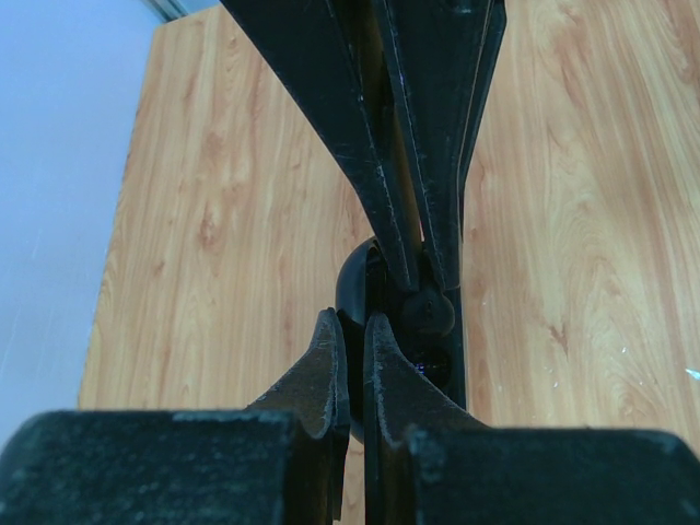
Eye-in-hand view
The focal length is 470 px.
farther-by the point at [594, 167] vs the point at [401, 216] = 27.7 cm.
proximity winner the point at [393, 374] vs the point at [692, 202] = The point at [393, 374].
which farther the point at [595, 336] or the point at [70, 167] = The point at [70, 167].
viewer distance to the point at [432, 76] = 8.5 cm.
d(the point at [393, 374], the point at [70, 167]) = 58.7 cm.
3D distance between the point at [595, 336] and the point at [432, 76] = 32.5 cm.
